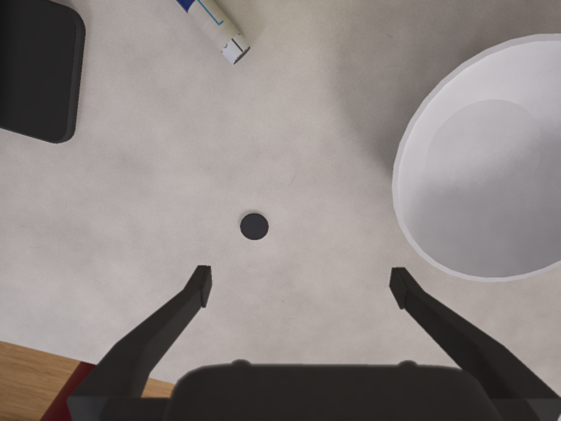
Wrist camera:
Q1. Camera distance of the bowl at <487, 165> (cm)? Digits only.
A1. 21.9

Q2. Point <409, 166>: more than 30 cm from the lens or not?
A2. no

Q3. Please determine how far apart the battery at <217, 28> and point <178, 136> are. Measure in cm. Digits only.
A3. 6.6

